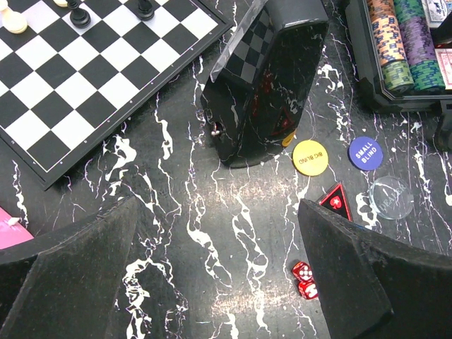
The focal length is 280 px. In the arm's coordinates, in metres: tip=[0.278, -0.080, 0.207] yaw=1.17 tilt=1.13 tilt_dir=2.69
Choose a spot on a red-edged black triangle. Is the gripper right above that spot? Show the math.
Red-edged black triangle: pixel (335, 200)
Where the gripper would land: (200, 226)
Offset right in the image ≈ 0.168 m
Offset up in the image ≈ 0.034 m
Image right, in the arm's axes = (cos(yaw), sin(yaw)) = (cos(1.17), sin(1.17)) = (0.390, 0.921)
Image up, in the arm's axes = (-sin(yaw), cos(yaw)) = (-0.921, 0.390)
Move = offset right × image right + offset up × image up = 0.168 × (0.390, 0.921) + 0.034 × (-0.921, 0.390) = (0.034, 0.168) m
Target = tip + move = (0.278, -0.080) + (0.034, 0.168) = (0.312, 0.088) m
Distance to move = √(0.034² + 0.168²) = 0.171 m
Lined up (within 0.02 m)? 0.171 ≥ 0.02, so no
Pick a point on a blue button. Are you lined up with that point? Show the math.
Blue button: pixel (364, 150)
Where the gripper would land: (200, 226)
Offset right in the image ≈ 0.219 m
Offset up in the image ≈ 0.105 m
Image right, in the arm's axes = (cos(yaw), sin(yaw)) = (cos(1.17), sin(1.17)) = (0.390, 0.921)
Image up, in the arm's axes = (-sin(yaw), cos(yaw)) = (-0.921, 0.390)
Move = offset right × image right + offset up × image up = 0.219 × (0.390, 0.921) + 0.105 × (-0.921, 0.390) = (-0.011, 0.243) m
Target = tip + move = (0.278, -0.080) + (-0.011, 0.243) = (0.267, 0.163) m
Distance to move = √((-0.011)² + 0.243²) = 0.243 m
Lined up (within 0.02 m)? 0.243 ≥ 0.02, so no
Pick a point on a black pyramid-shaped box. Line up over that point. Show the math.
Black pyramid-shaped box: pixel (258, 86)
Where the gripper would land: (200, 226)
Offset right in the image ≈ 0.034 m
Offset up in the image ≈ 0.099 m
Image right, in the arm's axes = (cos(yaw), sin(yaw)) = (cos(1.17), sin(1.17)) = (0.390, 0.921)
Image up, in the arm's axes = (-sin(yaw), cos(yaw)) = (-0.921, 0.390)
Move = offset right × image right + offset up × image up = 0.034 × (0.390, 0.921) + 0.099 × (-0.921, 0.390) = (-0.078, 0.070) m
Target = tip + move = (0.278, -0.080) + (-0.078, 0.070) = (0.200, -0.010) m
Distance to move = √((-0.078)² + 0.070²) = 0.105 m
Lined up to begin with (within 0.02 m)? 0.105 ≥ 0.02, so no
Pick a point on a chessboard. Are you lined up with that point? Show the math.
Chessboard: pixel (73, 82)
Where the gripper would land: (200, 226)
Offset right in the image ≈ -0.162 m
Offset up in the image ≈ 0.166 m
Image right, in the arm's axes = (cos(yaw), sin(yaw)) = (cos(1.17), sin(1.17)) = (0.390, 0.921)
Image up, in the arm's axes = (-sin(yaw), cos(yaw)) = (-0.921, 0.390)
Move = offset right × image right + offset up × image up = -0.162 × (0.390, 0.921) + 0.166 × (-0.921, 0.390) = (-0.216, -0.084) m
Target = tip + move = (0.278, -0.080) + (-0.216, -0.084) = (0.062, -0.164) m
Distance to move = √((-0.216)² + (-0.084)²) = 0.232 m
Lined up (within 0.02 m)? 0.232 ≥ 0.02, so no
